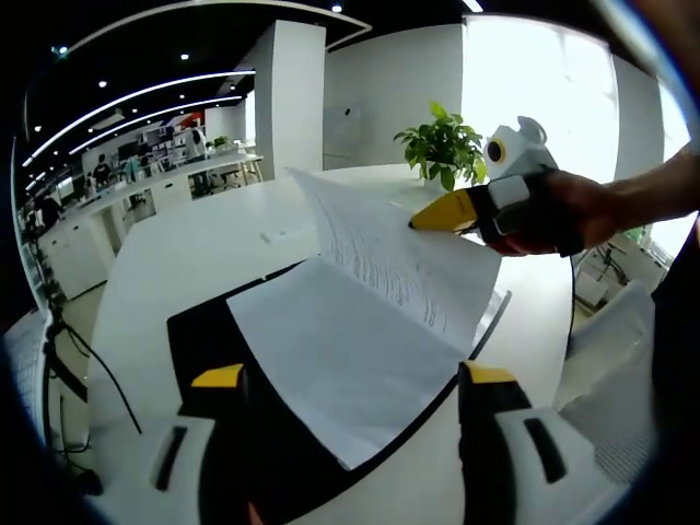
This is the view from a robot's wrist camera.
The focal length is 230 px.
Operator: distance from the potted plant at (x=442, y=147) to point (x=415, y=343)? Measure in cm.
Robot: 76.9 cm
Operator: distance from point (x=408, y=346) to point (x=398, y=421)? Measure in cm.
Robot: 9.5 cm
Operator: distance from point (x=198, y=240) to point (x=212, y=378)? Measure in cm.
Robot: 53.4 cm
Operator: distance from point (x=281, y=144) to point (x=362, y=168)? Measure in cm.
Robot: 175.3 cm
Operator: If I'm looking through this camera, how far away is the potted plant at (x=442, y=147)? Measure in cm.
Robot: 74.5 cm
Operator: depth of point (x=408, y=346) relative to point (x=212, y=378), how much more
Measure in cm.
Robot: 17.5 cm
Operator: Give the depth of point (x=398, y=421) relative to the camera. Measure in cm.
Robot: 18.0 cm
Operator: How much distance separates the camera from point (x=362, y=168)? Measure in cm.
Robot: 125.8 cm
